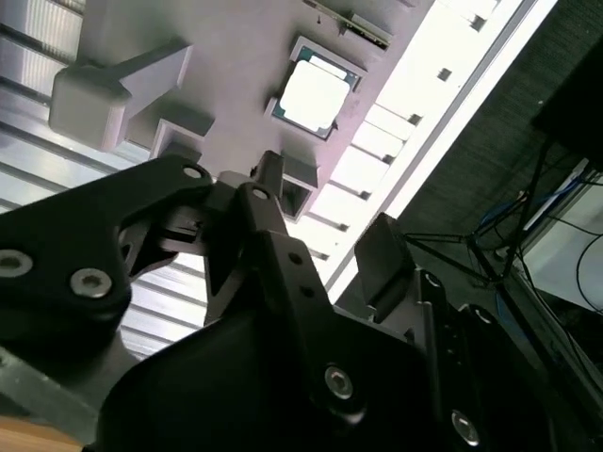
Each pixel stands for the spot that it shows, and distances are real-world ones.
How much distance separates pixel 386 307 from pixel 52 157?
32.9 centimetres

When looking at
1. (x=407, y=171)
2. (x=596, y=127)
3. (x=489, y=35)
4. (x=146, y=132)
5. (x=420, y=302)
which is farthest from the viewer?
(x=596, y=127)

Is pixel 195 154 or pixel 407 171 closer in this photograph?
pixel 195 154

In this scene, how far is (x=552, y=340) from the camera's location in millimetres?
1023

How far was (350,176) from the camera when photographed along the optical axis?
1.105 ft

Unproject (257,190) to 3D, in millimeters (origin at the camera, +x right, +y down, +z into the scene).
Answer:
(-14, -10, 120)

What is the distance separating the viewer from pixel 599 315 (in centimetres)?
149.6

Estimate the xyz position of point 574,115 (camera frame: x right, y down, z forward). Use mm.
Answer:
(811, -319, 1092)

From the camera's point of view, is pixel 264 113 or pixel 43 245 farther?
pixel 264 113

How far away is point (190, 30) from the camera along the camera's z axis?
0.879ft

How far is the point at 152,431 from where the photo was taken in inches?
2.04

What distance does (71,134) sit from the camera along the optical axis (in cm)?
16.6

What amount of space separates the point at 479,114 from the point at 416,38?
3.255 ft

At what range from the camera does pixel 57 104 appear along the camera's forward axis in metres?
0.16

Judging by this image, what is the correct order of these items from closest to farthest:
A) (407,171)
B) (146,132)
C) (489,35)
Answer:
1. (489,35)
2. (146,132)
3. (407,171)

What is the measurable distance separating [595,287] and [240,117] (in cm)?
154.8

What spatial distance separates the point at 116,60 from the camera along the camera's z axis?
0.916 feet

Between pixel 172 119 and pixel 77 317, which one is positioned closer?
pixel 77 317

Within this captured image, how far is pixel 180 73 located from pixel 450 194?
1171 millimetres

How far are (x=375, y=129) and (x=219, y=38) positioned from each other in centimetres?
14.1

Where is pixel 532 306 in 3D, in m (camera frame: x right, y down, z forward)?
(0.637, 0.229, 1.013)

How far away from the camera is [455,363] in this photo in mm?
85

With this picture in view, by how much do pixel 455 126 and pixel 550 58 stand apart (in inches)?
39.80
